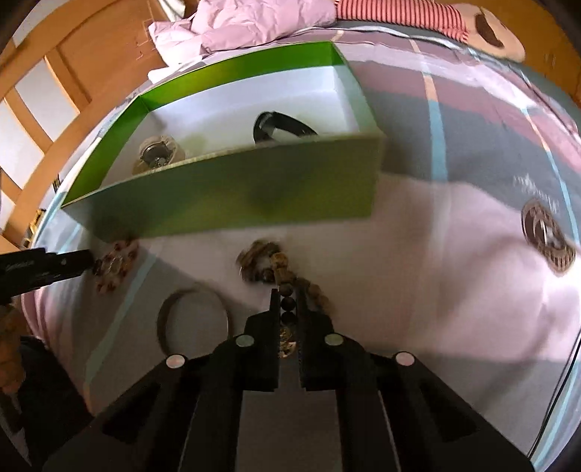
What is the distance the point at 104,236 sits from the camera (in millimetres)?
185

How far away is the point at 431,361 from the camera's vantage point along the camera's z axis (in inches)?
3.95

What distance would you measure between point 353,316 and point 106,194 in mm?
186

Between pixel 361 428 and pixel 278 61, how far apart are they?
12.12 inches

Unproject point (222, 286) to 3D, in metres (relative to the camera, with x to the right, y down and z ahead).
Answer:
(-0.046, 0.035, 0.150)

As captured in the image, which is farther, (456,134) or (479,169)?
(456,134)

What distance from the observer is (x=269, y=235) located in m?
0.162

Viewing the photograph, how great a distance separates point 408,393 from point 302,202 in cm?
11.4

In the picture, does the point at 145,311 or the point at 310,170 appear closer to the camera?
the point at 310,170

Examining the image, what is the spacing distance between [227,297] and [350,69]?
0.185 m

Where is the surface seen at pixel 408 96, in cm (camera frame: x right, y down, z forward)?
(15.0, -17.8, 22.5)

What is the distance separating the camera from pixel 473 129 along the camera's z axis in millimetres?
180

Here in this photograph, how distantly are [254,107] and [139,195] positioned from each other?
19.4 cm

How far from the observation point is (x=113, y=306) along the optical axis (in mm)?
156

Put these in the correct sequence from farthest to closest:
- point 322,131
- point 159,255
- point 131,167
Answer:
point 131,167
point 322,131
point 159,255

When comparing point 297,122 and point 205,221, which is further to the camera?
point 297,122

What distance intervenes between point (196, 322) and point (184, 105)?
28.1cm

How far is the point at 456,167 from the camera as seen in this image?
0.160 metres

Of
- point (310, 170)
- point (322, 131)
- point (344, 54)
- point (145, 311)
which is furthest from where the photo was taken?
point (344, 54)

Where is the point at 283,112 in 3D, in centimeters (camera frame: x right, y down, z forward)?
(-0.7, -14.1, 23.8)

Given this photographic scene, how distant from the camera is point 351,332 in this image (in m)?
0.120

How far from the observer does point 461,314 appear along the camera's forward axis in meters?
0.108

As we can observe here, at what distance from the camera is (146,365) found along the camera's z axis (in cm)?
12.7
